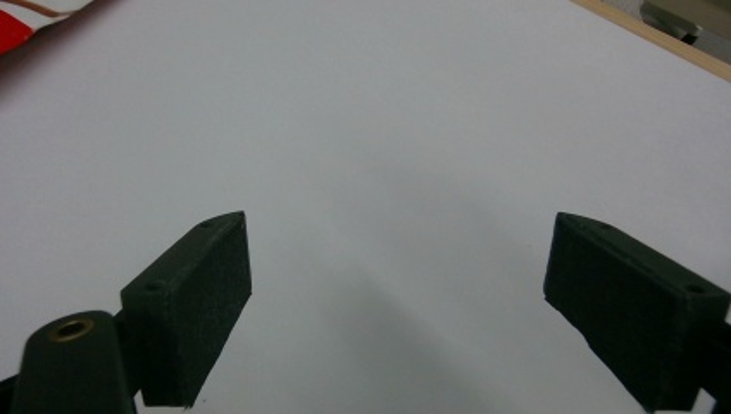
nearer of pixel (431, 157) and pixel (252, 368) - Pixel (252, 368).
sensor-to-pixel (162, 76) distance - 20.0 cm.
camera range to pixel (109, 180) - 16.0 cm.
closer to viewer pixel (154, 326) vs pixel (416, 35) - Pixel (154, 326).
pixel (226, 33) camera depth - 22.9 cm.
